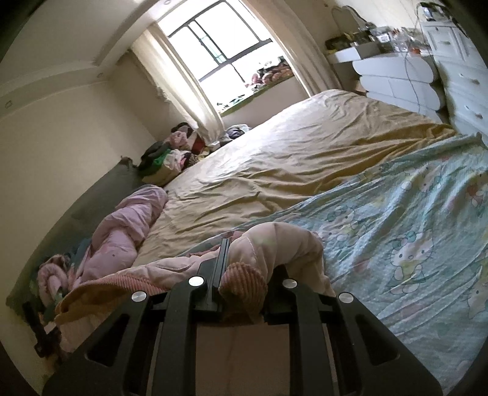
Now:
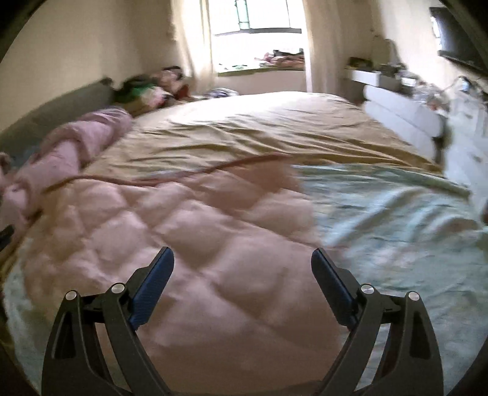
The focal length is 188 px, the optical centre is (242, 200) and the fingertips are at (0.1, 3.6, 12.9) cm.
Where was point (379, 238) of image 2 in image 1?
[397, 239]
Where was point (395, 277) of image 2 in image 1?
[413, 271]
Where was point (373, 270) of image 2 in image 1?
[393, 272]
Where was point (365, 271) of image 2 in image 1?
[386, 275]
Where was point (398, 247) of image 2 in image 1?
[415, 240]
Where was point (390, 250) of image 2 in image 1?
[408, 246]
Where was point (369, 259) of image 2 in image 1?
[389, 262]
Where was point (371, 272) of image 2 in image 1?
[391, 274]
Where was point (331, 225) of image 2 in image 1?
[353, 243]
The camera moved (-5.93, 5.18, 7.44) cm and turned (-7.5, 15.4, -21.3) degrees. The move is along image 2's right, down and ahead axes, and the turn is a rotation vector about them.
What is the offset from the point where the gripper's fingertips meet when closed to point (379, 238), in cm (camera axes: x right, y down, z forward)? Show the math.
Same point in image 1: (397, 239)
Lens distortion: large, but it mostly cancels out here
Without the rotation = (397, 239) rotated by (7.5, -15.4, 21.3) degrees = (309, 246)
Parallax in x = 309 − 379 = -70 px
Pixels from centre = 309 − 242 = 67 px
Depth = (focal length × move right − pixels from centre × move ahead) / parallax = (188 × (-5.93) − 67 × 7.44) / (-70) = (-1114.84 − 498.48) / (-70) = -1613.32 / (-70) = 23.0 cm
Right of the camera ≈ 21.2 cm
Down from the camera ≈ 6.0 cm
Offset = (right, down, depth) − fingertips = (21.2, 6.0, 23.0) − (0.1, 3.6, 12.9) = (21.1, 2.4, 10.1) cm
Between the fingers? no
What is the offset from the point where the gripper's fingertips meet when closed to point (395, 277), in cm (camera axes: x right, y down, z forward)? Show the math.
Same point in image 1: (413, 271)
Lens distortion: large, but it mostly cancels out here
Without the rotation = (413, 271) rotated by (7.5, -15.4, 21.3) degrees = (308, 273)
Parallax in x = 308 − 395 = -87 px
Pixels from centre = 308 − 242 = 66 px
Depth = (focal length × move right − pixels from centre × move ahead) / parallax = (188 × (-5.93) − 66 × 7.44) / (-87) = (-1114.84 − 491.04) / (-87) = -1605.88 / (-87) = 18.5 cm
Right of the camera ≈ 22.0 cm
Down from the camera ≈ 11.2 cm
Offset = (right, down, depth) − fingertips = (22.0, 11.2, 18.5) − (0.1, 3.6, 12.9) = (21.9, 7.6, 5.6) cm
Between the fingers? no
